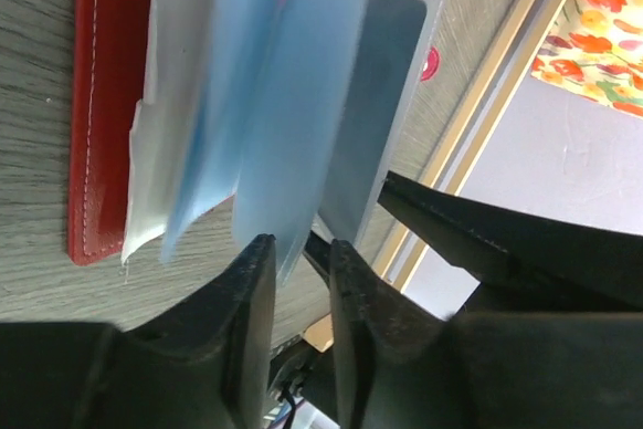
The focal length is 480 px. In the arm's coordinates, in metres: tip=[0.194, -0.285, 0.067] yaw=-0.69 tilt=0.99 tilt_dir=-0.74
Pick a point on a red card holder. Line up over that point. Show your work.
Red card holder: pixel (99, 87)
Going straight down, the gripper lands at: (212, 196)
Error right in the picture ≈ -0.014 m
Error up in the picture ≈ 0.050 m
Picture right, in the arm's axes = (cos(yaw), sin(yaw)) = (cos(-0.69), sin(-0.69)) = (0.771, -0.637)
Picture up, in the arm's axes = (-sin(yaw), cos(yaw)) = (0.637, 0.771)
Move = error right × picture right + error up × picture up = -0.014 × (0.771, -0.637) + 0.050 × (0.637, 0.771) = (0.021, 0.047) m
New position = tip + move = (0.194, -0.285) + (0.021, 0.047) = (0.215, -0.238) m
Distance to move = √(0.021² + 0.047²) = 0.051 m
Lined up before moving (within 0.02 m)? 0.051 ≥ 0.02, so no
